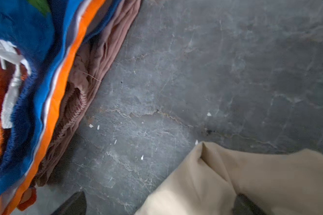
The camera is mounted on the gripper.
Input: Report fingertip-to-pink shorts at pixel (x=98, y=62) range.
[1] 6.1 inches [2] 3.8 inches
Output: [1]
